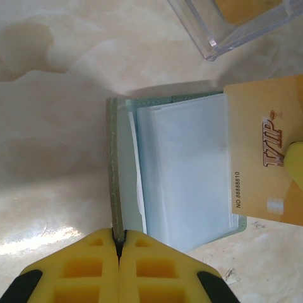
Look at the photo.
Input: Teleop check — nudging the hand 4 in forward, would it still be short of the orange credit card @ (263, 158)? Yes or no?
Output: No.
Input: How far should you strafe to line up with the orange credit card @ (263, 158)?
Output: 3.4 in to the right.
